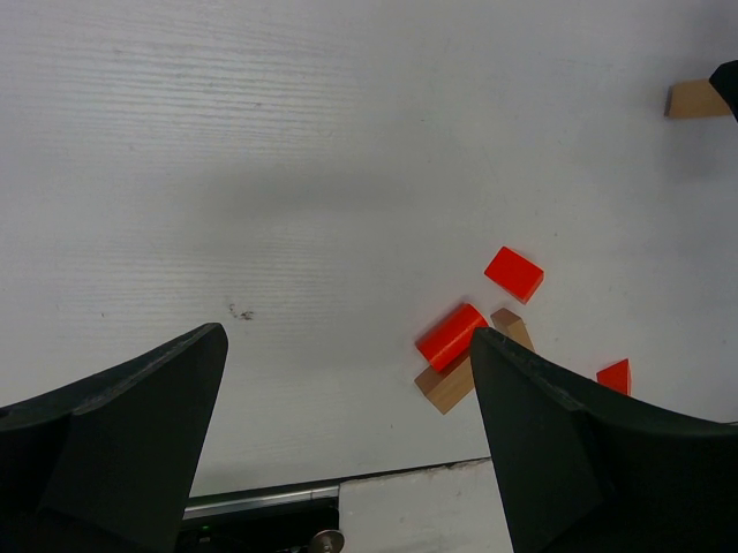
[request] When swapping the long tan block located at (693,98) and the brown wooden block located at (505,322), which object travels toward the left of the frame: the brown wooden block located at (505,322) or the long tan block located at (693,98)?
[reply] the long tan block
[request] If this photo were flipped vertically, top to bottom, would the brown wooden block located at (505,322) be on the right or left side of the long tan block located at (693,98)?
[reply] left
